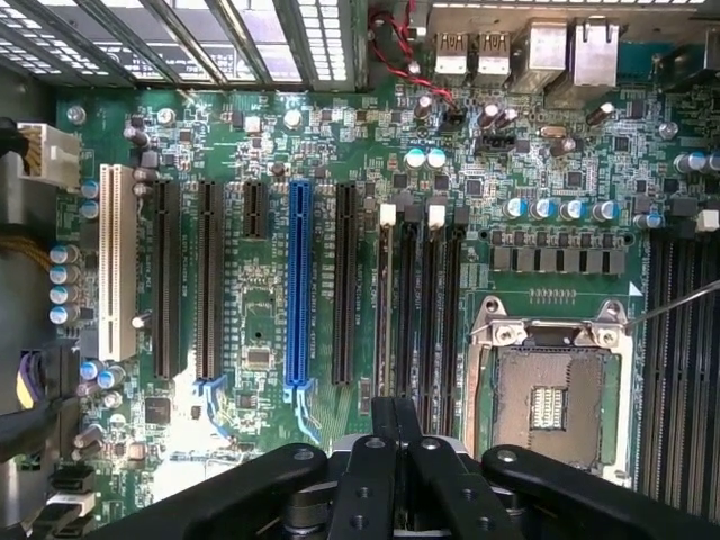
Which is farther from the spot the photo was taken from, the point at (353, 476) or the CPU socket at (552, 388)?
the CPU socket at (552, 388)

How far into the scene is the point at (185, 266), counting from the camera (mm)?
around 205 mm

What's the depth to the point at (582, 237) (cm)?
around 20.1 cm

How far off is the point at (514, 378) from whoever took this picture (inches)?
around 8.0 in

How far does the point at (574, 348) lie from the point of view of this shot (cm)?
around 20.2 cm

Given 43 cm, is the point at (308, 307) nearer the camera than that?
yes

